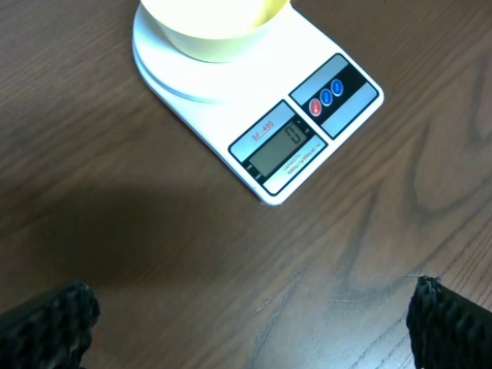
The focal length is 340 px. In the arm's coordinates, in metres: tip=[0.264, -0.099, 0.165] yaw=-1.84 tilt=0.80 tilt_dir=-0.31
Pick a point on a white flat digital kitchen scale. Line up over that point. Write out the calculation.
White flat digital kitchen scale: pixel (232, 105)
Going straight down, the gripper lands at: (244, 301)
Offset right in the picture ~ -0.014 m
Offset up in the picture ~ 0.155 m
Picture right, in the arm's axes = (cos(yaw), sin(yaw)) = (cos(-1.84), sin(-1.84)) = (-0.266, -0.964)
Picture up, in the arm's axes = (-sin(yaw), cos(yaw)) = (0.964, -0.266)
Move = offset right * picture right + offset up * picture up = -0.014 * (-0.266, -0.964) + 0.155 * (0.964, -0.266) = (0.153, -0.028) m
Goal = tip + move = (0.264, -0.099) + (0.153, -0.028) = (0.417, -0.127) m
Length of the move = sqrt(0.153**2 + (-0.028)**2) = 0.156 m
Lined up before moving (within 0.02 m)? 0.156 >= 0.02, so no
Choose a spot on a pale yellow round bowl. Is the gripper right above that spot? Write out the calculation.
Pale yellow round bowl: pixel (212, 22)
Going straight down, the gripper lands at: (244, 301)
Offset right in the picture ~ -0.031 m
Offset up in the picture ~ 0.218 m
Picture right, in the arm's axes = (cos(yaw), sin(yaw)) = (cos(-1.84), sin(-1.84)) = (-0.266, -0.964)
Picture up, in the arm's axes = (-sin(yaw), cos(yaw)) = (0.964, -0.266)
Move = offset right * picture right + offset up * picture up = -0.031 * (-0.266, -0.964) + 0.218 * (0.964, -0.266) = (0.218, -0.028) m
Goal = tip + move = (0.264, -0.099) + (0.218, -0.028) = (0.482, -0.127) m
Length of the move = sqrt(0.218**2 + (-0.028)**2) = 0.220 m
Lined up (within 0.02 m)? 0.220 >= 0.02, so no
